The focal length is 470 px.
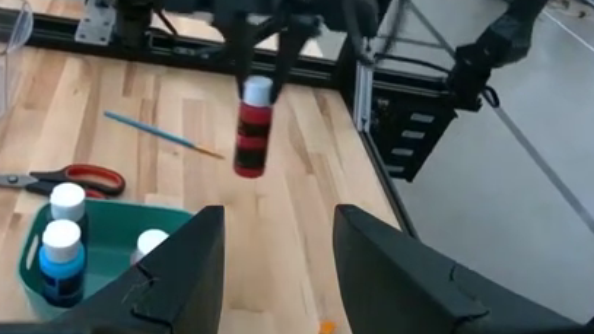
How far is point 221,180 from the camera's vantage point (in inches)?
22.92

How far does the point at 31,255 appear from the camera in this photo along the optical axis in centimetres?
38.4

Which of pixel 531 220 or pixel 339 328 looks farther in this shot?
pixel 531 220

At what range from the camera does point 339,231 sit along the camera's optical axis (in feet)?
0.34

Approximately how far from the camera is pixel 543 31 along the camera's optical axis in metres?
4.40

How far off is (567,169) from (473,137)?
51.2 centimetres

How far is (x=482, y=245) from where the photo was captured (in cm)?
201.5

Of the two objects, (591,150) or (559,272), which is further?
(591,150)

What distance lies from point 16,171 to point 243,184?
261 mm

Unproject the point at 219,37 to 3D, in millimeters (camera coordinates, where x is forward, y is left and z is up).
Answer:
(828, 140, 233)

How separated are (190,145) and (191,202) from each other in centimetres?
9.9

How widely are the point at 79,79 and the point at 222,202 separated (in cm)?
28.8

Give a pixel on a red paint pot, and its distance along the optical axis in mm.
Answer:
(253, 136), 457 mm

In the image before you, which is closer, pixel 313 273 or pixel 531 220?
pixel 313 273

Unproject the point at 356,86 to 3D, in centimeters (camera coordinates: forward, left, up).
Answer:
(77.8, -9.4, 13.1)

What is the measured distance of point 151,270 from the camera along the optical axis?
0.233 ft

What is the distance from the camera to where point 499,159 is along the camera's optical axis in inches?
100.30

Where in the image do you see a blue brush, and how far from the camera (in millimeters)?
(162, 134), 607 millimeters

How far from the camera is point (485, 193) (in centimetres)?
228.8
